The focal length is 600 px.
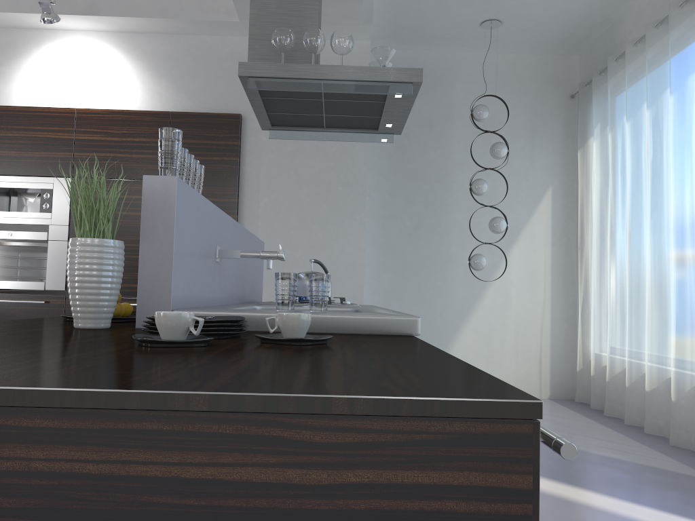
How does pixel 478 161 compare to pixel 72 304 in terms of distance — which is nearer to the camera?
pixel 72 304

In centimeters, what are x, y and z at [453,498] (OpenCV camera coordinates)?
(12, 26, 66)

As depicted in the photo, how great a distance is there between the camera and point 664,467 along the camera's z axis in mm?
3589

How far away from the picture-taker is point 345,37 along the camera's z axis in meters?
3.06

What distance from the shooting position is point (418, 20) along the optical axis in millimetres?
5499

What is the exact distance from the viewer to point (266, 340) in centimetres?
133

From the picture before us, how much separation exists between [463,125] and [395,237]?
134cm

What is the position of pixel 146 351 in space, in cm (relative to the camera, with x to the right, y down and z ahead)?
(-36, 16, 108)

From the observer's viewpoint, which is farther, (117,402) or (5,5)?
(5,5)

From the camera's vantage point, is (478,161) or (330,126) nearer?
(330,126)

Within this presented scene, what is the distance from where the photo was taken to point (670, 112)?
427cm

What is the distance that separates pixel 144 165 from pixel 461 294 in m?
3.23

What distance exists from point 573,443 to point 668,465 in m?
0.63

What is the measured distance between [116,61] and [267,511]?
17.5 feet

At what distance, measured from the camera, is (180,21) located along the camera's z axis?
500 cm

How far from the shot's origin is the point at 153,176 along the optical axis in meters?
1.76

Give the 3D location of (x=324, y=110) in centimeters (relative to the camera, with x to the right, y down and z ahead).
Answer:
(-13, -87, 350)

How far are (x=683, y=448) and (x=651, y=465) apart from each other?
63cm

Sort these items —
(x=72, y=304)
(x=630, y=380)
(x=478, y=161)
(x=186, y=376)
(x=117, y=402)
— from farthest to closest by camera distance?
1. (x=478, y=161)
2. (x=630, y=380)
3. (x=72, y=304)
4. (x=186, y=376)
5. (x=117, y=402)

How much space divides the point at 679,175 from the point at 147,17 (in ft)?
14.0

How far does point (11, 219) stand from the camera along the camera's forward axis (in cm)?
506

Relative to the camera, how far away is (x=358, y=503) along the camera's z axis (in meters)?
0.66

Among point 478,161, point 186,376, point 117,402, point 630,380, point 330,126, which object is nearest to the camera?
point 117,402
